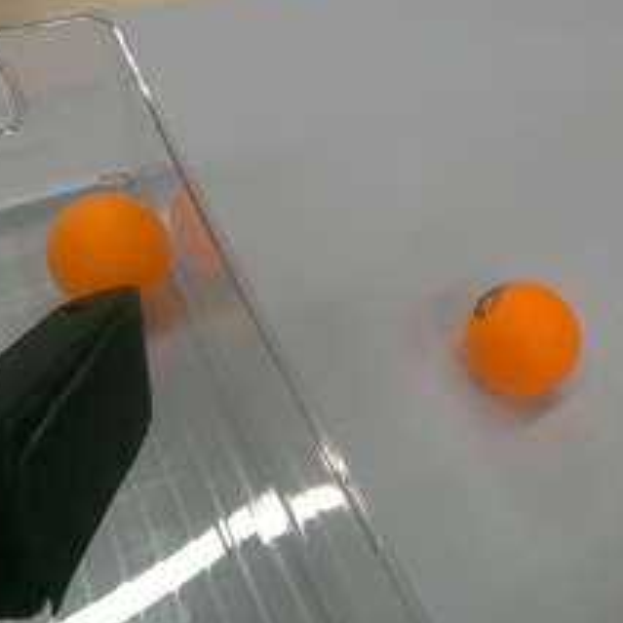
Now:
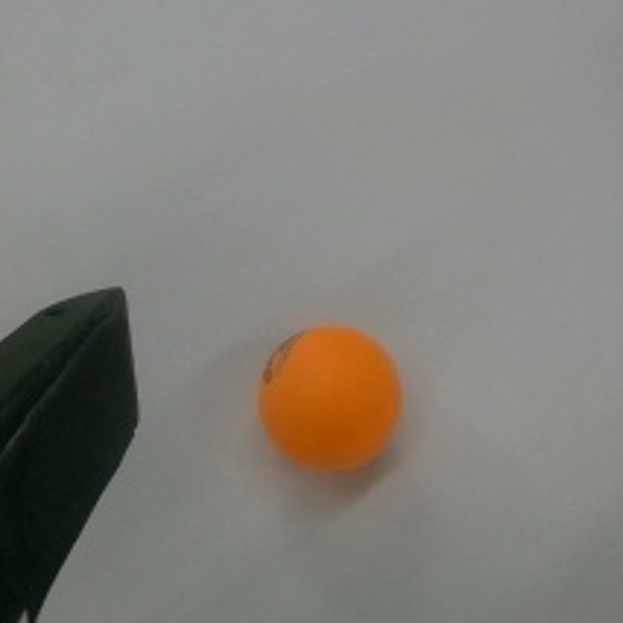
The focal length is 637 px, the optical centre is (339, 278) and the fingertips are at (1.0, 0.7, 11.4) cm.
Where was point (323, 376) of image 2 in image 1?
[524, 321]
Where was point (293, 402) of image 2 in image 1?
[503, 336]
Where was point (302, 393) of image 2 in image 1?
[507, 332]
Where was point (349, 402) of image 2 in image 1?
[545, 340]
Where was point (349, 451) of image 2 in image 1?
[539, 381]
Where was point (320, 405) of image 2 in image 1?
[523, 340]
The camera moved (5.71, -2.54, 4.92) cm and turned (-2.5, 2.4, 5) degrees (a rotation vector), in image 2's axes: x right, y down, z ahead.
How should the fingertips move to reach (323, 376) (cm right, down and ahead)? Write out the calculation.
In image 1: (524, 321)
Lens distortion: small
With the camera's turn undone = (524, 321) rotated by (2.5, -2.4, -5) degrees = (497, 278)
Parallax in x = 497 - 323 = 174 px
Pixels from centre = 497 - 339 = 158 px
Depth = (focal length * move right - pixels from centre * move ahead) / parallax = (637 * 5.71 - 158 * 4.92) / 174 = (3637.27 - 777.36) / 174 = 2859.91 / 174 = 16.4 cm
Right of the camera = (x - centre x) * depth / focal length = (323 - 339) * 16.4 / 637 = -0.4 cm
Down from the camera = (y - centre y) * depth / focal length = (376 - 278) * 16.4 / 637 = 2.5 cm
From the fingertips = (right, down, depth) - fingertips = (-0.4, 2.5, 16.4) - (1.0, 0.7, 11.4) = (-1.4, 1.8, 5.0) cm
Would the fingertips close on that exact spot? no
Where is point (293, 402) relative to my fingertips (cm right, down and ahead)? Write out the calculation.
In image 1: (503, 336)
Lens distortion: small
With the camera's turn undone = (503, 336) rotated by (2.5, -2.4, -5) degrees = (478, 295)
Parallax in x = 478 - 293 = 185 px
Pixels from centre = 478 - 339 = 139 px
Depth = (focal length * move right - pixels from centre * move ahead) / parallax = (637 * 5.71 - 139 * 4.92) / 185 = (3637.27 - 683.88) / 185 = 2953.39 / 185 = 16.0 cm
Right of the camera = (x - centre x) * depth / focal length = (293 - 339) * 16.0 / 637 = -1.2 cm
Down from the camera = (y - centre y) * depth / focal length = (402 - 278) * 16.0 / 637 = 3.1 cm
From the fingertips = (right, down, depth) - fingertips = (-1.2, 3.1, 16.0) - (1.0, 0.7, 11.4) = (-2.2, 2.4, 4.6) cm
Would the fingertips close on that exact spot? no
